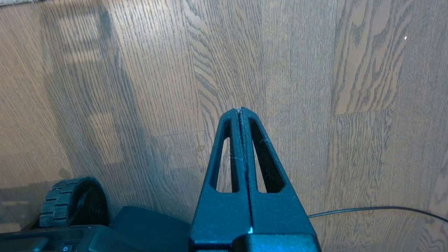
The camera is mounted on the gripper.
How far does the camera sit from point (267, 37)? approximately 42.2 cm
I'd like the distance from the camera to point (338, 17). approximately 41.0 cm
What is the true 3D distance from point (96, 57) to point (381, 16)? approximately 49.9 cm
From the camera's point of view, which is nearer: point (96, 57) or point (71, 139)? point (96, 57)
What depth does the camera see point (381, 16) at? approximately 41.2 cm
